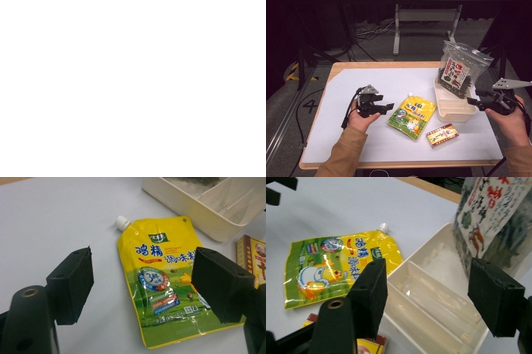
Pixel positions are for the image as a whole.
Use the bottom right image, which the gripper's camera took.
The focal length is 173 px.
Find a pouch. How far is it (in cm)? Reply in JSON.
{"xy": [336, 262], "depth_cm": 31.6}
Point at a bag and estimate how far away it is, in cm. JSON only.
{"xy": [507, 211], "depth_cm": 16.8}
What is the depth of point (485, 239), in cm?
20.2
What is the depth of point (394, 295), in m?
0.243
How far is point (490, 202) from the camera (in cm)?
19.5
